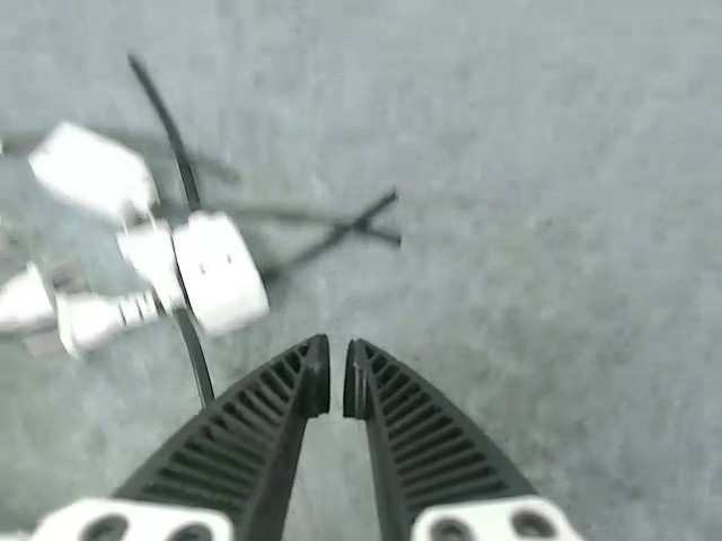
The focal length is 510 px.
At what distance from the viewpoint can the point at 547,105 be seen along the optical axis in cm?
30.0

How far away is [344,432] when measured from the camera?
8.40 inches

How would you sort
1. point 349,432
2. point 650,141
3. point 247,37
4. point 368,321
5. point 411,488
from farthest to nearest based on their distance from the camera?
1. point 247,37
2. point 650,141
3. point 368,321
4. point 349,432
5. point 411,488

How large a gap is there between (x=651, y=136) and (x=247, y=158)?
22.8cm

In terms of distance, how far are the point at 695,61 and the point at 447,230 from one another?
0.209m

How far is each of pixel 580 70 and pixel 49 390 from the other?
33.2cm

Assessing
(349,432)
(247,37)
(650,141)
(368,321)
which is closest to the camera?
(349,432)

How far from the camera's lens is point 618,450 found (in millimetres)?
213

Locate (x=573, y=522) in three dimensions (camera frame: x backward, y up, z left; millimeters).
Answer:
(-200, -98, -79)

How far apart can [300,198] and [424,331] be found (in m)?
0.096

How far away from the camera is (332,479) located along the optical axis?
0.205 meters

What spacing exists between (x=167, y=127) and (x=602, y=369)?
255mm

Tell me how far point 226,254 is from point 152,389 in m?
0.066

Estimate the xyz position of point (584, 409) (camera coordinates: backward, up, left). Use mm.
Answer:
(-220, -60, -91)

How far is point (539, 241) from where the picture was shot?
0.258 meters

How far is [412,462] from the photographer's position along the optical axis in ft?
0.289

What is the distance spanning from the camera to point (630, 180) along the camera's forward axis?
27.7 centimetres

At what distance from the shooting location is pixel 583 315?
240 mm

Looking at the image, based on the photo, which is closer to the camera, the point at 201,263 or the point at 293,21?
the point at 201,263

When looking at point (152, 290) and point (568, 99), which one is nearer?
point (152, 290)

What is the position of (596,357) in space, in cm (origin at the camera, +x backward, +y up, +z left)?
(-23.1, -3.9, -10.1)

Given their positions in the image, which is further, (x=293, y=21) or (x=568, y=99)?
(x=293, y=21)

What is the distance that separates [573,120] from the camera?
0.970 feet
